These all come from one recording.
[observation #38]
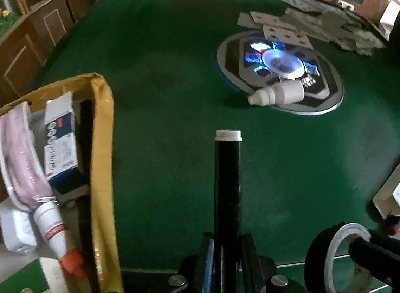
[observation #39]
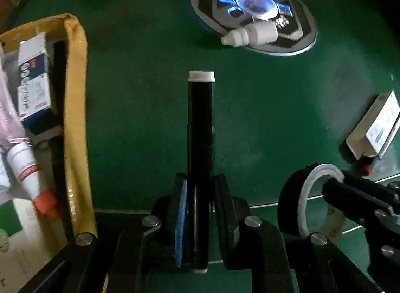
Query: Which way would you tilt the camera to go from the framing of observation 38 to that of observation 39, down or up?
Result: down
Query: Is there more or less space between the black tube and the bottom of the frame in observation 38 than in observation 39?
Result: less
